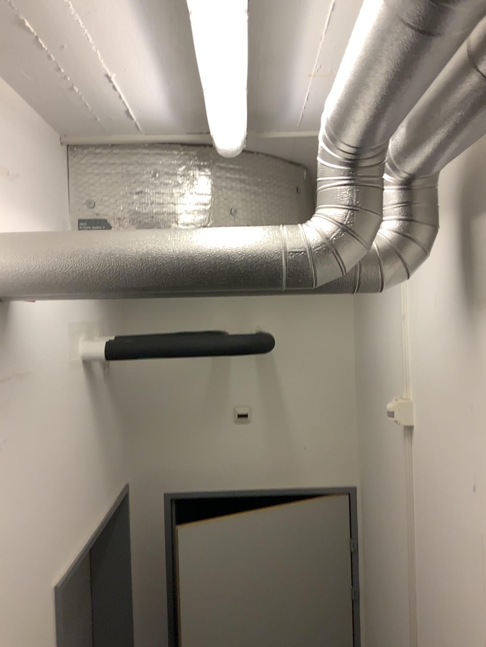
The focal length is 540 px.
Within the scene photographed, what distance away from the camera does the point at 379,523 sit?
2377 mm

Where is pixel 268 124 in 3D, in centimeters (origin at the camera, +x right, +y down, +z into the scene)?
(9, -63, 176)

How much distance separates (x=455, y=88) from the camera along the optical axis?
2.83 ft

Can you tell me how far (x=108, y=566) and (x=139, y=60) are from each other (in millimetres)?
2261

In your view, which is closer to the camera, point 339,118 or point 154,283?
point 339,118

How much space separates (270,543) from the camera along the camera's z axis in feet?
8.46

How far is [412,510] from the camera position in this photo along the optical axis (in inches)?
71.0

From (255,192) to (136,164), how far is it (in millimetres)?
471

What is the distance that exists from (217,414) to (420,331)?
4.59ft

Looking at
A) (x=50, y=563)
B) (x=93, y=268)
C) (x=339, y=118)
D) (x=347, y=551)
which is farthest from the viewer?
(x=347, y=551)

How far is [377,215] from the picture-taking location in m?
1.17

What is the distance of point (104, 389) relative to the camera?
2361 mm

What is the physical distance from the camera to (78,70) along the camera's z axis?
1361 millimetres

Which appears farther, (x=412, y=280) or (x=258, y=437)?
(x=258, y=437)

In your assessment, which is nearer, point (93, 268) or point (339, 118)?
point (339, 118)

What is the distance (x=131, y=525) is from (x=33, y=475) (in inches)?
52.3

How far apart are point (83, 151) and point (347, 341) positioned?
159 cm

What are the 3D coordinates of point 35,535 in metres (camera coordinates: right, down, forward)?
(-0.60, 0.63, 1.55)

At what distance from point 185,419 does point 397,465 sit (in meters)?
1.16

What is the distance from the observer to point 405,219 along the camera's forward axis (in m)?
1.33

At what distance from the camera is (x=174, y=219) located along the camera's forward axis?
1983 millimetres

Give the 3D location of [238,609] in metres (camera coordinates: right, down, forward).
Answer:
(-0.02, 1.37, 2.50)

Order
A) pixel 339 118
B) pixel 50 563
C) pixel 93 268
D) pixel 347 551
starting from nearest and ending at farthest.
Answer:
pixel 339 118
pixel 93 268
pixel 50 563
pixel 347 551
